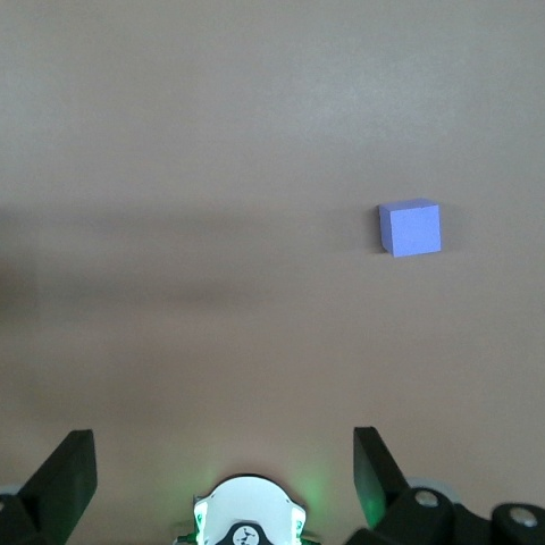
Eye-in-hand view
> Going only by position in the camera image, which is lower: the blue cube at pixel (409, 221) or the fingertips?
the fingertips
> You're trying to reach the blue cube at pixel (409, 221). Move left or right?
right
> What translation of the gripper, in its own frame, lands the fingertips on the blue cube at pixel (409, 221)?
right by 0.206 m; up by 0.080 m; forward by 0.389 m
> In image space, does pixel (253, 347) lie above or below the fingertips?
above
